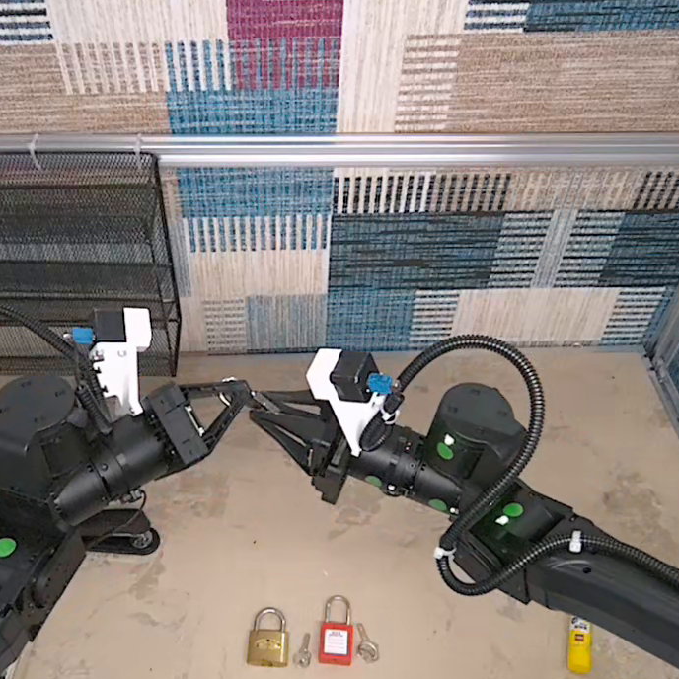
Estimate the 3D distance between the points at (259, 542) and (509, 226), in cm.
59.5
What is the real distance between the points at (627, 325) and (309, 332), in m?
0.532
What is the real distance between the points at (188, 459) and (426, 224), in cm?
68.3
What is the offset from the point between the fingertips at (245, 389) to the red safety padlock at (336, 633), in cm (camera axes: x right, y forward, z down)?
10.0, 24.7, 28.2
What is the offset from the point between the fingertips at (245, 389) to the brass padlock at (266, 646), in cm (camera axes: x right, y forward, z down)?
1.6, 24.2, 29.7
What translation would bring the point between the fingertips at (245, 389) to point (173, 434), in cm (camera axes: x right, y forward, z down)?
-5.2, -8.3, 4.0
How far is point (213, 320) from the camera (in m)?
1.219
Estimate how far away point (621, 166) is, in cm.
103.9
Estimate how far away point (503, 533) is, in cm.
58.8
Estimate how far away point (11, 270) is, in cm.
113.2
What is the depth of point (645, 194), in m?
1.073
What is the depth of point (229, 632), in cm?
92.5
